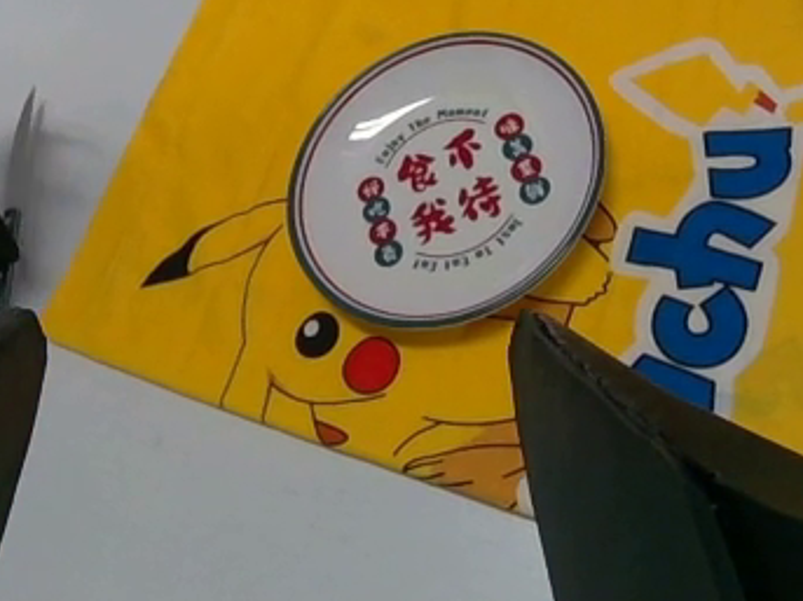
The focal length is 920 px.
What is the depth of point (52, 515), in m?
0.597
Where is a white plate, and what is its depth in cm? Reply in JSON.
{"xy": [450, 169], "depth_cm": 56.5}
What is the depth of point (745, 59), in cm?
51.1
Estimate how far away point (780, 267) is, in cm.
45.3
